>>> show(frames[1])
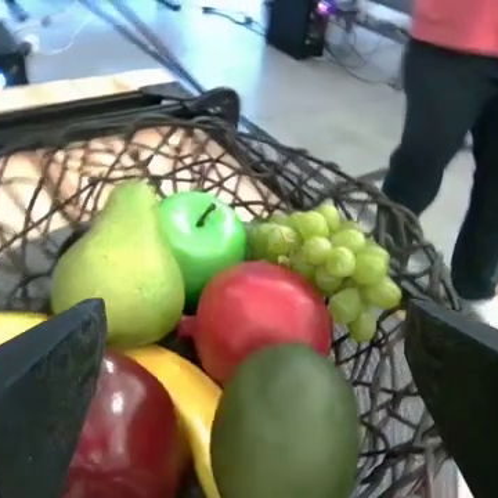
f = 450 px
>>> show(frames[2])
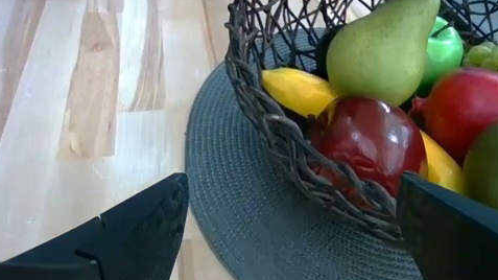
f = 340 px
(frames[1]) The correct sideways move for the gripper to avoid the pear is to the right.
